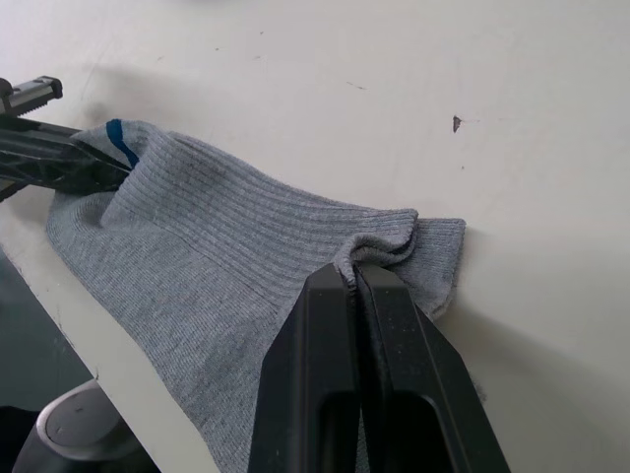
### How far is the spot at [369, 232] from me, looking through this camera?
4.7 inches

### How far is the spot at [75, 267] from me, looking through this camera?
6.8 inches

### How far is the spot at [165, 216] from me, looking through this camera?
6.5 inches

